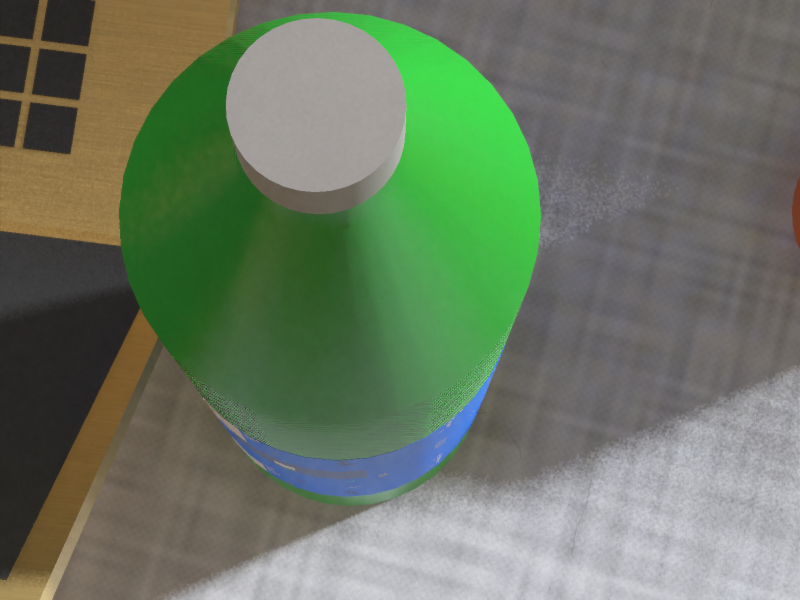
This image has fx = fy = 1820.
Relative to the camera, pixel (278, 457) is deeper than the bottle at pixel (333, 246) by 14.3 centimetres.
The scene depth at pixel (366, 49) is 30.4 centimetres.
The bottle at pixel (333, 246) lies at a distance from pixel (11, 454) of about 16.6 centimetres.
The actual distance between pixel (30, 158) and pixel (366, 49) is close to 32.6 centimetres.
Pixel (5, 144) and pixel (278, 457) are 19.3 centimetres apart.
The range from the camera to pixel (11, 454) is 46.2 centimetres.
Pixel (490, 370) lies at a distance from pixel (273, 170) of about 14.8 centimetres.
Of pixel (30, 158) and pixel (490, 370), nearest the camera position is pixel (490, 370).
